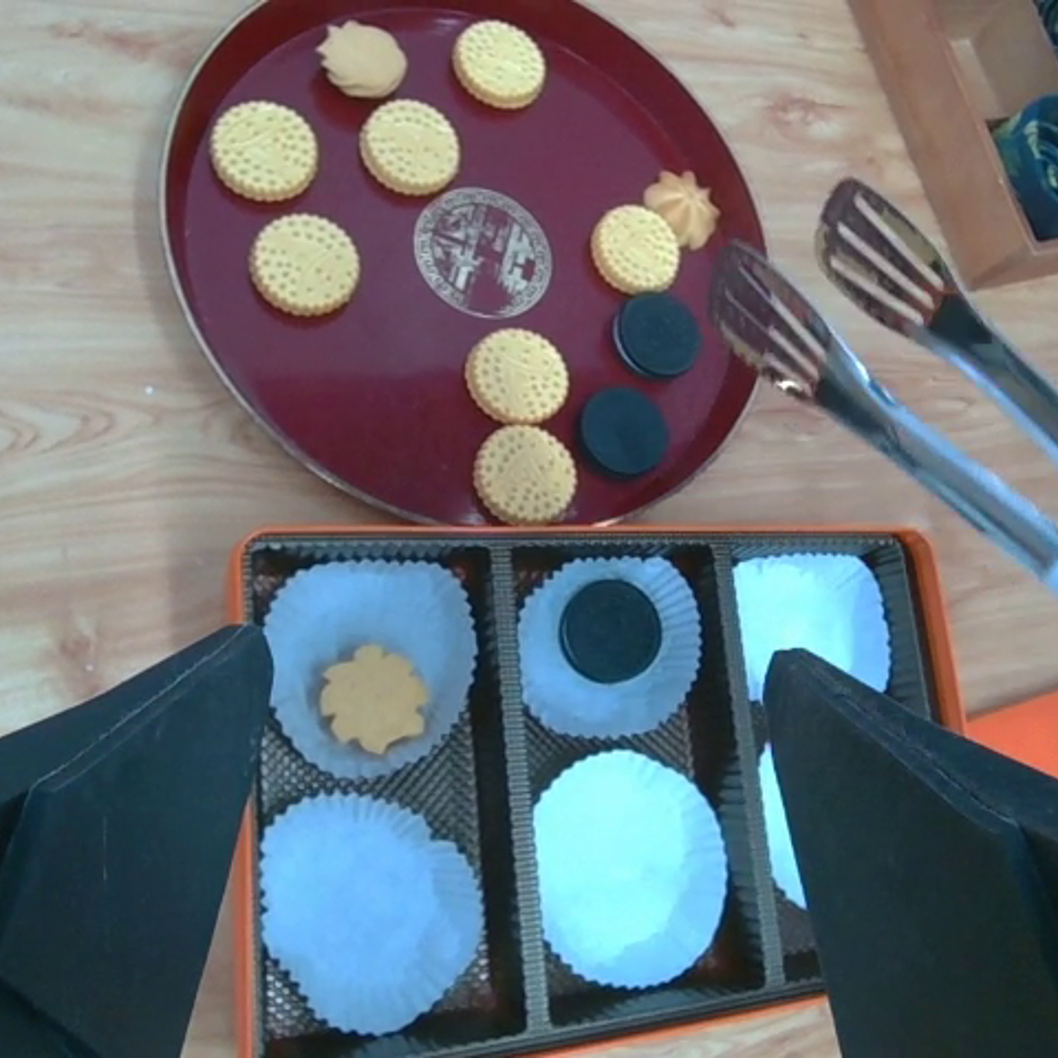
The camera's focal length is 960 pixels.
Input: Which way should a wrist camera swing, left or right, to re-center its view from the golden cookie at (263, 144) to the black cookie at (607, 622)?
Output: right
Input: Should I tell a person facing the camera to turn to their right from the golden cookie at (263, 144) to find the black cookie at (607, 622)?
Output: no
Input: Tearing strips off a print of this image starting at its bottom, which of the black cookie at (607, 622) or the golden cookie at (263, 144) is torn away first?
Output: the black cookie
